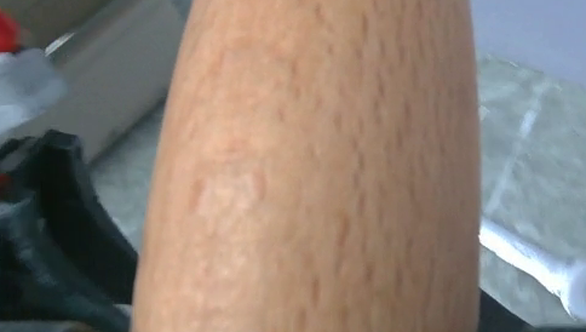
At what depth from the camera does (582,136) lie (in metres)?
0.368

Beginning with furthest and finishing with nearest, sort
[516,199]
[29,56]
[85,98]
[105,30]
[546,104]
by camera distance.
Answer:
[85,98]
[105,30]
[546,104]
[516,199]
[29,56]

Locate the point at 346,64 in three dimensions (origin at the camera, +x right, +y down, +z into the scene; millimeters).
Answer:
(7, -13, 66)

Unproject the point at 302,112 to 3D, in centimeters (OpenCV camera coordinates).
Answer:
(0.1, -0.6, 6.4)

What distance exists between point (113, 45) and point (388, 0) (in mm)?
461

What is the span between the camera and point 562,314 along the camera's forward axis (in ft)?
1.045

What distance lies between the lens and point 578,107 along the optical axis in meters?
0.380

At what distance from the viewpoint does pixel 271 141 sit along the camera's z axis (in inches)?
2.47

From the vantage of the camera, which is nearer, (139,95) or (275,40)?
(275,40)

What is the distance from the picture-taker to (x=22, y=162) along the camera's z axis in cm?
29.5

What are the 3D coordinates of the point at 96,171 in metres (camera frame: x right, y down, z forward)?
(-0.190, 0.006, 0.561)

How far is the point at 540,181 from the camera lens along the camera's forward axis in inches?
14.40

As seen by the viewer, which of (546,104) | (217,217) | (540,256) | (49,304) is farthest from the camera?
(546,104)

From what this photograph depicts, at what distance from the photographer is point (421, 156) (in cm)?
6.6

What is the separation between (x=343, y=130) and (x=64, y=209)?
0.970 feet

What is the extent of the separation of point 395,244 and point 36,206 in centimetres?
25.8

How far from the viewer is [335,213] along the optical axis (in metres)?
0.060

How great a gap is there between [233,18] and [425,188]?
1.34 inches

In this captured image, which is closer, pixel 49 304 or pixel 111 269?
pixel 49 304

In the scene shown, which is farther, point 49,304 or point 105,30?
point 105,30

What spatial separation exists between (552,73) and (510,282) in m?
0.179

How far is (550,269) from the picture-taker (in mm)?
331

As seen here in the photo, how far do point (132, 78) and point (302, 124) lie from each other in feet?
1.619
